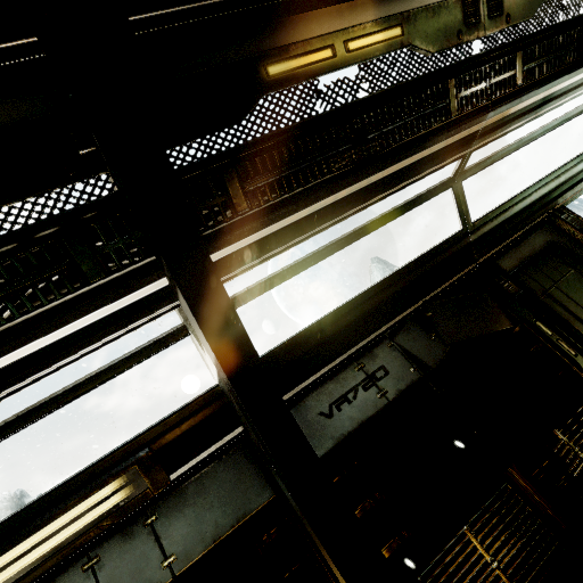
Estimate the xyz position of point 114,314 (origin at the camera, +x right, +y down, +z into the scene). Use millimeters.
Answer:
(-1283, 171, 2664)

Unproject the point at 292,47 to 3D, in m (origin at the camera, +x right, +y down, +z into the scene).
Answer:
(0.00, -1.80, 2.70)

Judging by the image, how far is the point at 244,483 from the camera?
349cm

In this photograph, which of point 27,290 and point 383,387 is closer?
point 27,290

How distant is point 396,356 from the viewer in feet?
14.0

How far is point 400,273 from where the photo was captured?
14.5 ft

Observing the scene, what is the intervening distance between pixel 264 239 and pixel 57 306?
5.15ft

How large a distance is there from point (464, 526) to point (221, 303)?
310 centimetres

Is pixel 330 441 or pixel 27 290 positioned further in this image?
pixel 330 441

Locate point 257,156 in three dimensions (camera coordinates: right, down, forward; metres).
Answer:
(-0.25, -1.01, 2.74)

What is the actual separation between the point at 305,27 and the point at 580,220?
5156 millimetres

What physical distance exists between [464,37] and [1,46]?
3702mm

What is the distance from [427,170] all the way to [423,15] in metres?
1.40

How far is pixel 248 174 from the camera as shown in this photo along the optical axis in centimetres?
279

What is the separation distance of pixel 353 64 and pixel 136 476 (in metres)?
4.02

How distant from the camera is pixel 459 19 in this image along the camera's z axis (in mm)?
3402

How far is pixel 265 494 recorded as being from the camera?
345 cm

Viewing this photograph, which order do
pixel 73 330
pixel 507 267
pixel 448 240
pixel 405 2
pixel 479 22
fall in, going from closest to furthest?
pixel 73 330
pixel 405 2
pixel 479 22
pixel 448 240
pixel 507 267

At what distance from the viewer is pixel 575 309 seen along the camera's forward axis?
4.76 m

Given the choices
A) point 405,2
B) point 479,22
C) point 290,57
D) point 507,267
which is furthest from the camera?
point 507,267

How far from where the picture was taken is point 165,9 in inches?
90.8

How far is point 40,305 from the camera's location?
91.0 inches

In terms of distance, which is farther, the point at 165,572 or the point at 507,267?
the point at 507,267
